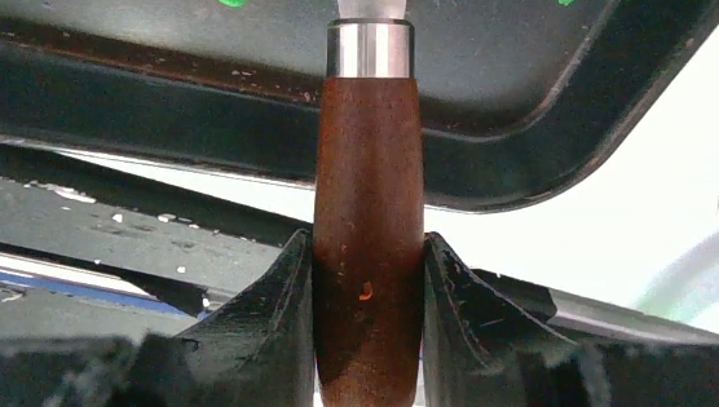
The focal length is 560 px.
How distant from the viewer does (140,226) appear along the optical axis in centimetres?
22.3

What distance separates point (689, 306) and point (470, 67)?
21.6 cm

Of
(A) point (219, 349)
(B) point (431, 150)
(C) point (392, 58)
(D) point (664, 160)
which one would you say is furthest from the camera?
(D) point (664, 160)

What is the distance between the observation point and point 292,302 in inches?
4.11

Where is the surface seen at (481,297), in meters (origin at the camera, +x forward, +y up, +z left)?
(0.098, -0.016, -0.021)

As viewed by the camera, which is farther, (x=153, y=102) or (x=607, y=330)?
(x=607, y=330)

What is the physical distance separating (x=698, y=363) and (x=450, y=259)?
3.43 inches

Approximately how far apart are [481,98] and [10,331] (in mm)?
238

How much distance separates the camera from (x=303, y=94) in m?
0.180

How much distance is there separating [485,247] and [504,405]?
19.2cm

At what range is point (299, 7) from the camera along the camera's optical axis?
0.158m

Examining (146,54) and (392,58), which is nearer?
(392,58)

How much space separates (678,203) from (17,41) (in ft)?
0.825

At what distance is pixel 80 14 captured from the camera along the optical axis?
0.155 metres

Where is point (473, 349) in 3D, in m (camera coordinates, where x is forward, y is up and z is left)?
(0.079, -0.020, -0.016)

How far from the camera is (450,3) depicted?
0.160 m

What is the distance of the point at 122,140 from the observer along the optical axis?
0.515ft

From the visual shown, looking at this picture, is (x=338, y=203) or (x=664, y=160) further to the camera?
(x=664, y=160)

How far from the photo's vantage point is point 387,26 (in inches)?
4.22

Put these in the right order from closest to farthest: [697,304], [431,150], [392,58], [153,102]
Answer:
[392,58] → [153,102] → [431,150] → [697,304]

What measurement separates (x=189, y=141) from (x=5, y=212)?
0.327 feet

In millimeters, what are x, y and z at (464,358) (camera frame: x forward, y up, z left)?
(82, -23, -15)

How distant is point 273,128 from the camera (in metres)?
0.173
